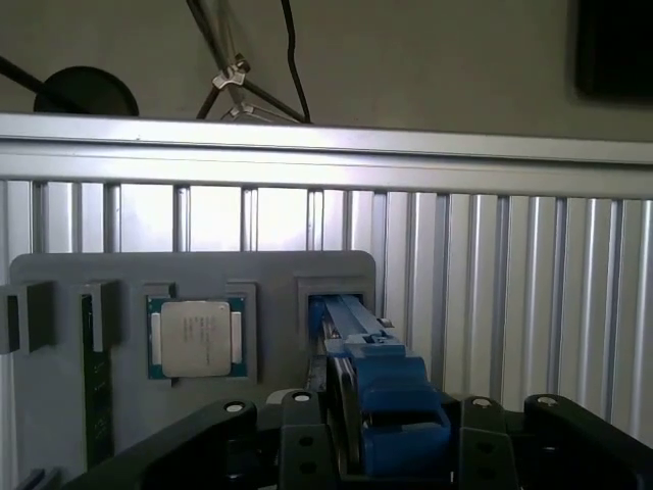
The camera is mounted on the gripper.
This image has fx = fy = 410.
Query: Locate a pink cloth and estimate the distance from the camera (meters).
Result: not visible
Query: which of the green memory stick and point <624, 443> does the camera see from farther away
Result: the green memory stick
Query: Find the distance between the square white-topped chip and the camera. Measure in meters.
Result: about 0.221 metres
